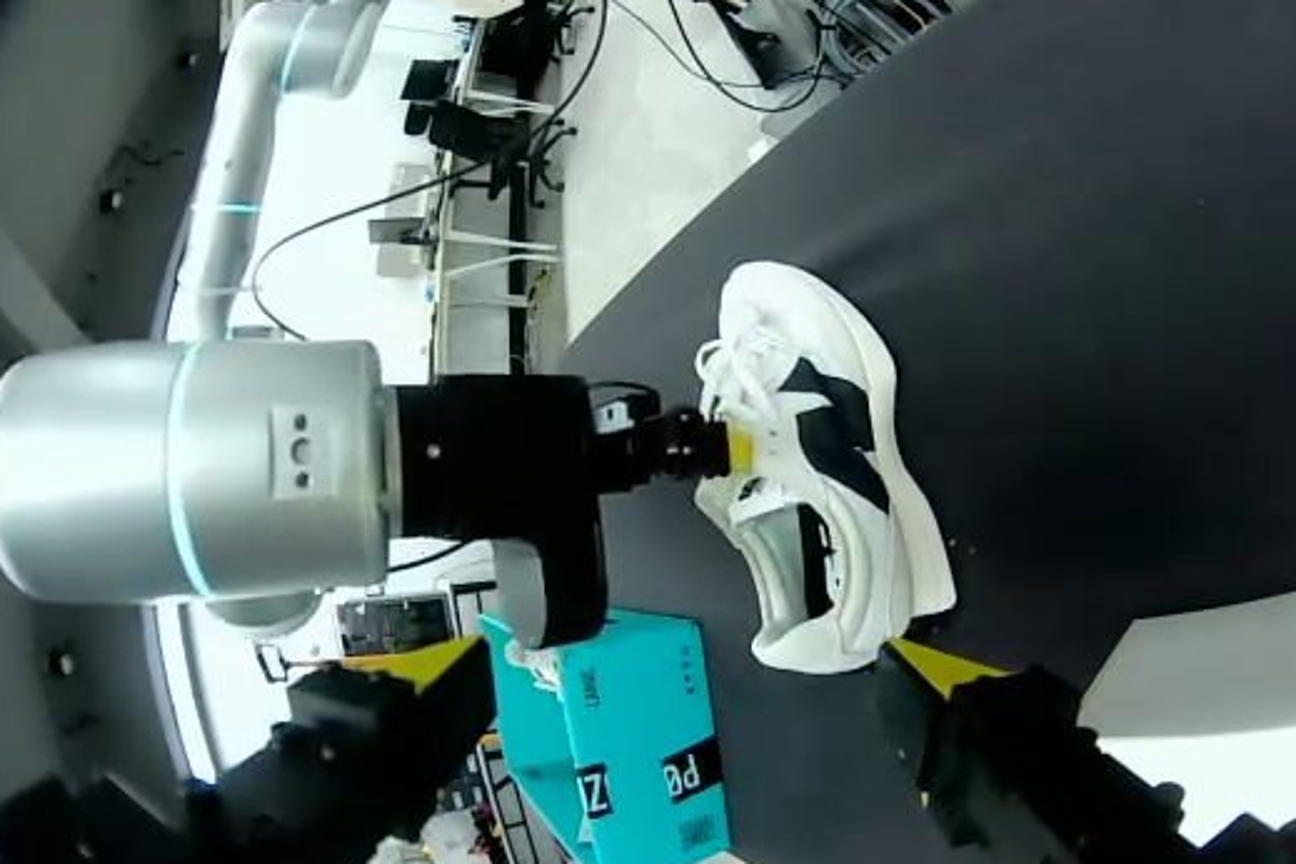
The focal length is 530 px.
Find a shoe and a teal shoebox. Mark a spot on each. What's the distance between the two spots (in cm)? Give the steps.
Shoe: pixel (800, 375), depth ≈ 30.9 cm
Teal shoebox: pixel (610, 755), depth ≈ 44.0 cm
Offset in the image plane ≈ 35.6 cm
Depth offset = 44.0 - 30.9 = 13.1 cm
Straight-line distance = sqrt(offset in the image plane^2 + depth offset^2) = sqrt(35.6^2 + 13.1^2) = 37.9 cm
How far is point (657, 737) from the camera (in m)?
0.470
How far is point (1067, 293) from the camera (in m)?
0.216
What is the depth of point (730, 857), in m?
1.767
